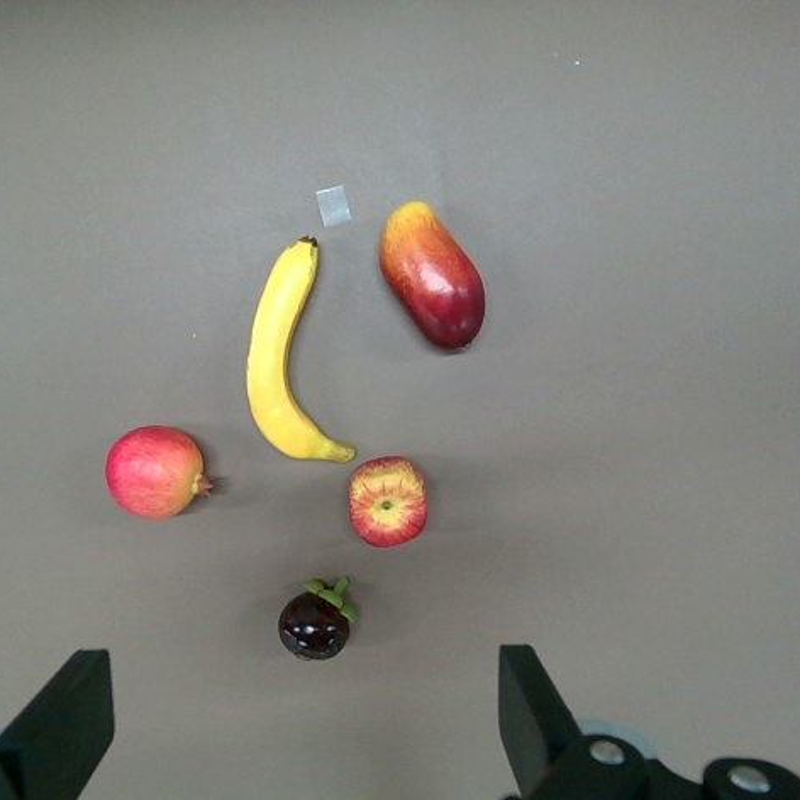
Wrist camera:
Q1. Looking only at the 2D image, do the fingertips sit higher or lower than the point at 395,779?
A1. Higher.

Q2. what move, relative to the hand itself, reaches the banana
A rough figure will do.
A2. Left 5cm, up 3cm and forward 39cm.

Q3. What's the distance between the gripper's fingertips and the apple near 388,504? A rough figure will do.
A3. 37cm.

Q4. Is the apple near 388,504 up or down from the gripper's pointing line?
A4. Down.

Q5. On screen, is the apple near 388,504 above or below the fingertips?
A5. Above.

